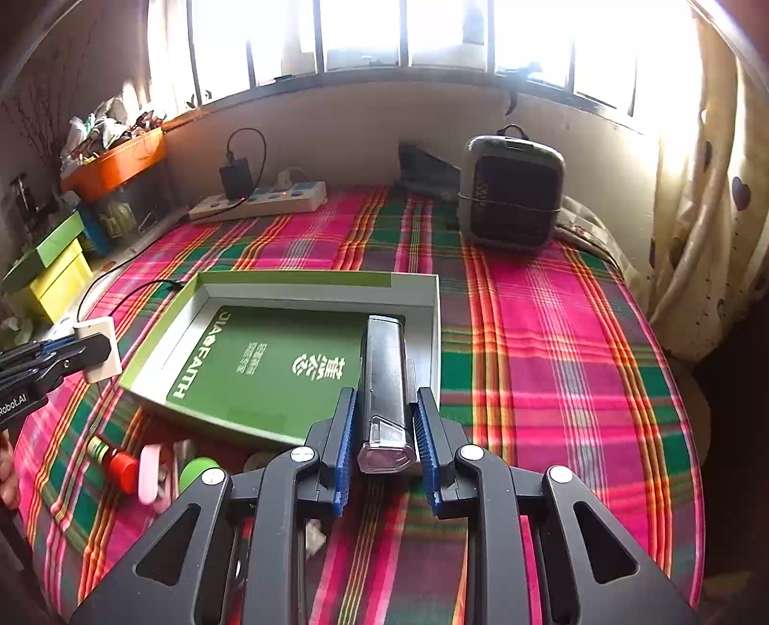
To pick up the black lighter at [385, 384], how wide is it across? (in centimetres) 1.8 cm
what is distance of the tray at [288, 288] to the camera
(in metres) 0.261 m
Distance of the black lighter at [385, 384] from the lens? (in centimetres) 11.4 cm
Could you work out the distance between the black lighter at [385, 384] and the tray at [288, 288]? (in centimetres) 17.9 cm
